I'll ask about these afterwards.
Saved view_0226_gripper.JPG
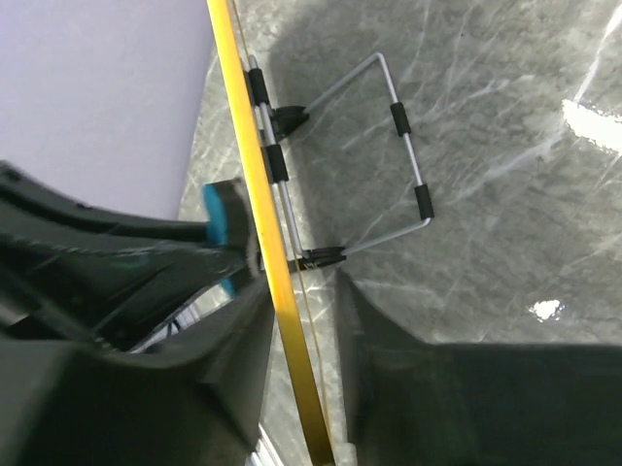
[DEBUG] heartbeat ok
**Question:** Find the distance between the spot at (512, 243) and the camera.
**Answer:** 252 millimeters

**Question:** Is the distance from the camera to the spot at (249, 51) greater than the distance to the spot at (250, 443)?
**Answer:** yes

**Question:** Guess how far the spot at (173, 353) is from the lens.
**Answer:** 69 millimeters

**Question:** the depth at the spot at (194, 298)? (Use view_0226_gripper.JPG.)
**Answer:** 208 millimeters

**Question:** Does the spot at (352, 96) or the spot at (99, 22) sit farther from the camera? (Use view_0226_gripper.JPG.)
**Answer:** the spot at (99, 22)

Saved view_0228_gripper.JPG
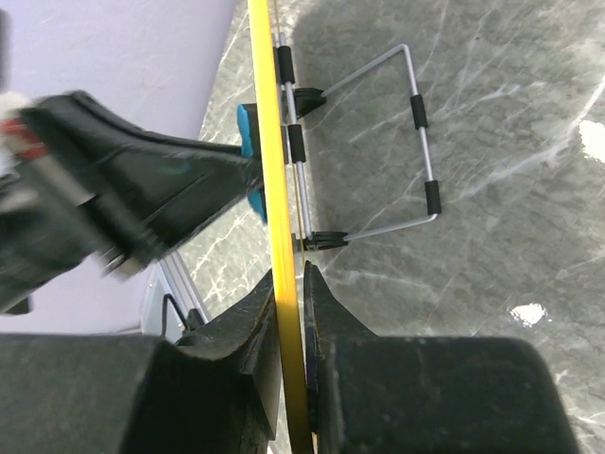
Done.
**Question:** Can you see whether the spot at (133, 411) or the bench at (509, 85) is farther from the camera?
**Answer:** the bench at (509, 85)

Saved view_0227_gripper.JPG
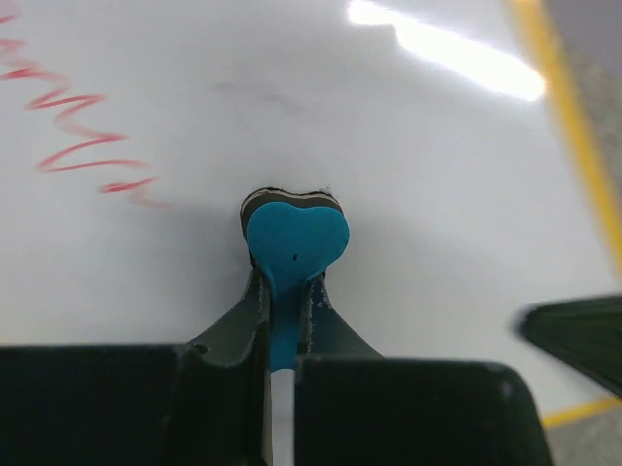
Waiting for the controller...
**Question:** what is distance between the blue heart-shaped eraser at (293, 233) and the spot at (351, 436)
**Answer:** 100 millimeters

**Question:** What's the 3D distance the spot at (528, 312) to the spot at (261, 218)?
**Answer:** 115 millimeters

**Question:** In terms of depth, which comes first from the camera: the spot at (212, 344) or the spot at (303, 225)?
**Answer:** the spot at (212, 344)

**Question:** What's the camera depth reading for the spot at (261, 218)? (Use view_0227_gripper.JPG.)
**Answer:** 124 millimeters

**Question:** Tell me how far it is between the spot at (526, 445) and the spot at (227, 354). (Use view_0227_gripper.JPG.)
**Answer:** 53 millimeters

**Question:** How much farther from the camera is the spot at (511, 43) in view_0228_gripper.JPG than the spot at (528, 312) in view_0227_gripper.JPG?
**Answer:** 96 millimeters

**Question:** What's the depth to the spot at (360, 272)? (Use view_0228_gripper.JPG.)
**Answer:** 354 millimeters

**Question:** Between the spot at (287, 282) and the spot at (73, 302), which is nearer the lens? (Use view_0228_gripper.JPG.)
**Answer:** the spot at (287, 282)

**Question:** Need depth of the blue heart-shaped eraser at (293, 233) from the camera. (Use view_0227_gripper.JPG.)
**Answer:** 127 millimeters

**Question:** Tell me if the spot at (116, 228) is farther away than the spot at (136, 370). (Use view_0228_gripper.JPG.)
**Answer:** yes

